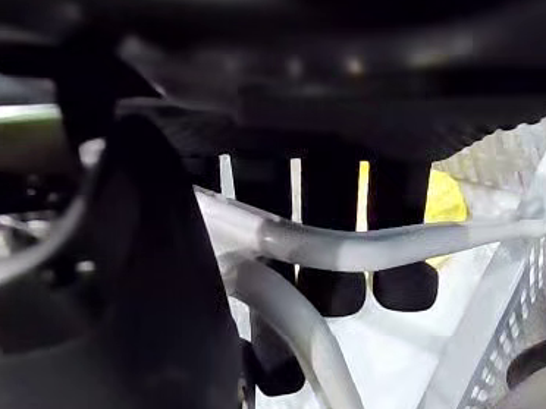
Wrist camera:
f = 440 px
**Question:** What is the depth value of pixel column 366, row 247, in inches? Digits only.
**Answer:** 3.7

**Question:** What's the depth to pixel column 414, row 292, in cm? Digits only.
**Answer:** 12.6

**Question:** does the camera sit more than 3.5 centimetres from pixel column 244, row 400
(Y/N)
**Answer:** Y.

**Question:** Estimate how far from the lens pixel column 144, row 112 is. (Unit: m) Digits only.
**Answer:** 0.059

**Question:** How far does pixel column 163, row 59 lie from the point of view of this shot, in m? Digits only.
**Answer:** 0.050

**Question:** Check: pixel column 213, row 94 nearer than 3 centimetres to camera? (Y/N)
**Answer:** N.

